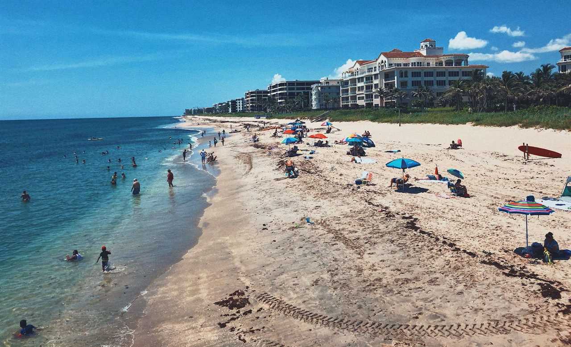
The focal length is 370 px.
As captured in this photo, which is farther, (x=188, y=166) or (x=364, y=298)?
(x=188, y=166)

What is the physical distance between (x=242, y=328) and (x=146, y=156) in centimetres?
4660

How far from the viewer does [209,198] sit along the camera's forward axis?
23.2 metres

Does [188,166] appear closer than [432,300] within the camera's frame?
No

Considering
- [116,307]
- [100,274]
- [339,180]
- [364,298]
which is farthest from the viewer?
[339,180]

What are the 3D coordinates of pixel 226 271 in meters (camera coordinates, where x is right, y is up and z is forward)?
(-1.90, -3.17, 11.91)

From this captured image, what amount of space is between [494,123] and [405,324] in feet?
119

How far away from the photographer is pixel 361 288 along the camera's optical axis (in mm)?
9391

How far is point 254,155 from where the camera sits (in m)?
38.3

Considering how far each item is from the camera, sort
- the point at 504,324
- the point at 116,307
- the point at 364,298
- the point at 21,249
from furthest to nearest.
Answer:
the point at 21,249
the point at 116,307
the point at 364,298
the point at 504,324

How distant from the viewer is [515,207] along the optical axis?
9812mm

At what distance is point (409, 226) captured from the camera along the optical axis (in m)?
13.0

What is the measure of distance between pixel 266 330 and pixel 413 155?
22.1 m

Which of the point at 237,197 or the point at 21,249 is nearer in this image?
the point at 21,249

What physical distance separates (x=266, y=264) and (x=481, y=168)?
15992 millimetres

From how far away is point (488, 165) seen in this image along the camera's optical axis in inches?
892

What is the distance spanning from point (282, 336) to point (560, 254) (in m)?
7.57

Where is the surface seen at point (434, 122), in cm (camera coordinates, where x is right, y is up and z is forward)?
(1901, 656, 4694)

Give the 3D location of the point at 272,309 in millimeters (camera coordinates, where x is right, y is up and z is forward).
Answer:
(-313, -3340, 9047)

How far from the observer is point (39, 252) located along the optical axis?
1536cm

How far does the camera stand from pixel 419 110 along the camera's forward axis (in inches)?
2697

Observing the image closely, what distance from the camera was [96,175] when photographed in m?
36.6

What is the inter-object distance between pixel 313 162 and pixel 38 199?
1998 centimetres
